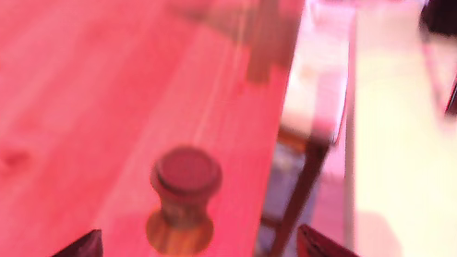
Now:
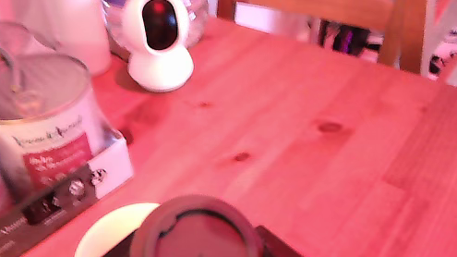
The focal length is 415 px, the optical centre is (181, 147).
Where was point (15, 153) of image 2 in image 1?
out of view
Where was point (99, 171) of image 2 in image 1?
out of view
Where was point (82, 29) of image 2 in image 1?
out of view
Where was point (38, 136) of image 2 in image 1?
out of view
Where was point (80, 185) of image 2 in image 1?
out of view
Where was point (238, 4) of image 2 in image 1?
out of view
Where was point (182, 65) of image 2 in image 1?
out of view
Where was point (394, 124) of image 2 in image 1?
out of view
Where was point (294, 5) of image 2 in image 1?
out of view
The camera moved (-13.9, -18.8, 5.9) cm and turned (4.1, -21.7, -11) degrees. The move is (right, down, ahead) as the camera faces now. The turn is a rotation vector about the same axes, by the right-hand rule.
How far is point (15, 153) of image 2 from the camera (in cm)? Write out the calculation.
Match in image 1: out of view, so can't triangulate
Depth by eye ≈ 33.3 cm
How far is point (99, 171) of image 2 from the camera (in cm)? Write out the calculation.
Match in image 1: out of view, so can't triangulate
Depth by eye ≈ 38.0 cm
